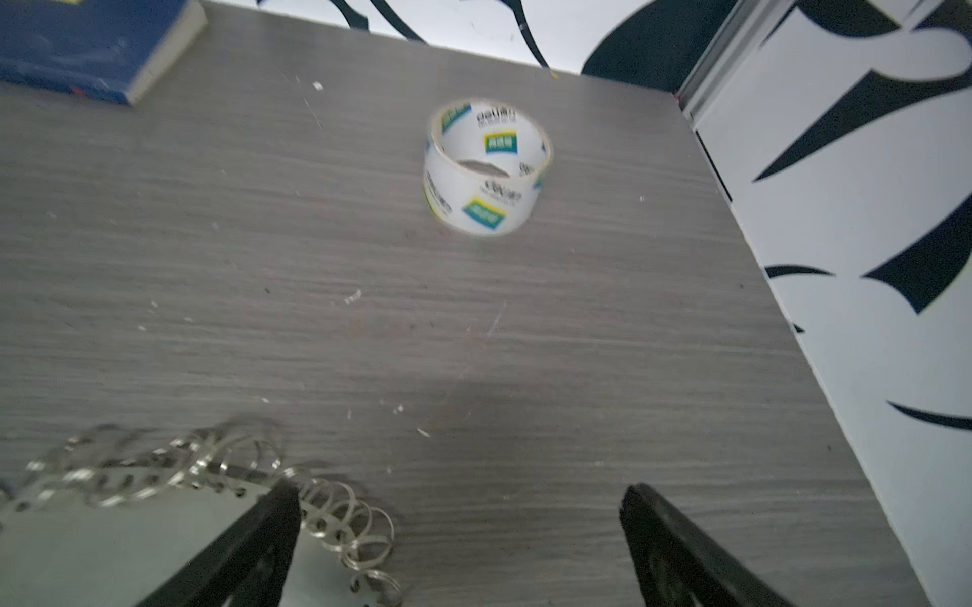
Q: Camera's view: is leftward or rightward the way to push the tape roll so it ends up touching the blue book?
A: leftward
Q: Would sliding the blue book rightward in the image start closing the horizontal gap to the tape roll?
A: yes
